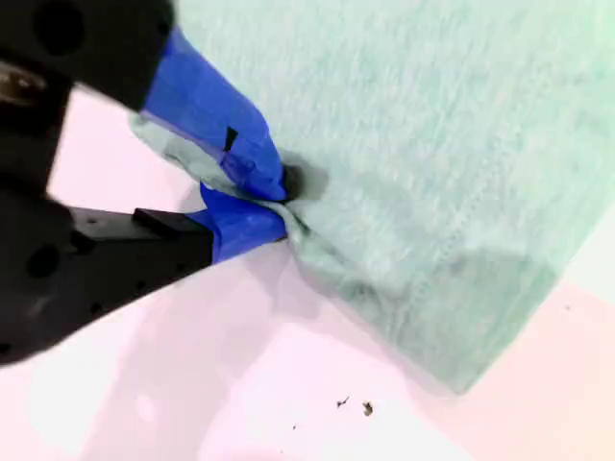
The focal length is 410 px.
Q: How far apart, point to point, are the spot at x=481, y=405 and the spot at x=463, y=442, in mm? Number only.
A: 11
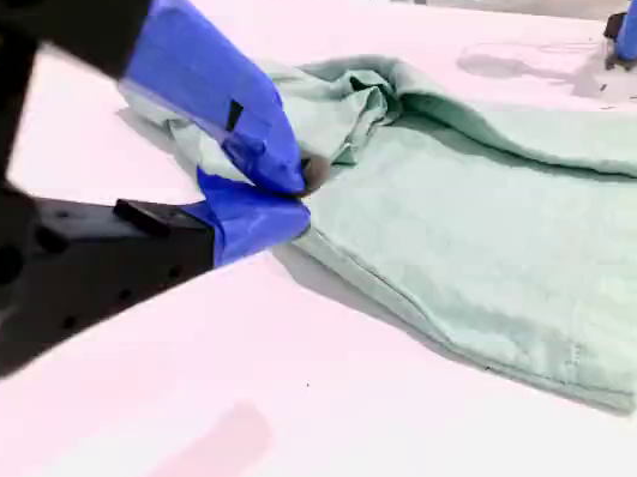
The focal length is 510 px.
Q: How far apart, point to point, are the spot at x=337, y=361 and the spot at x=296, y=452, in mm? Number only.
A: 32
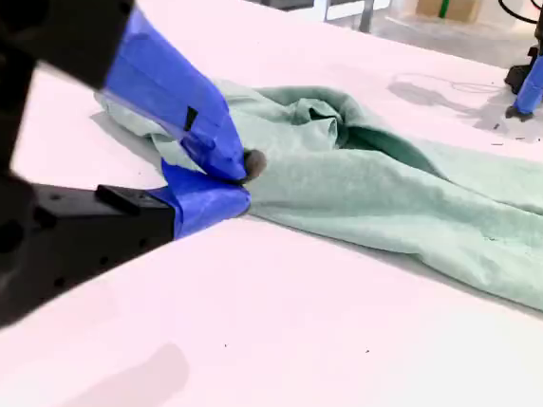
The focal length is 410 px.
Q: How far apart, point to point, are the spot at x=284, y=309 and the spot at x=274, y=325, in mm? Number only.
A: 9
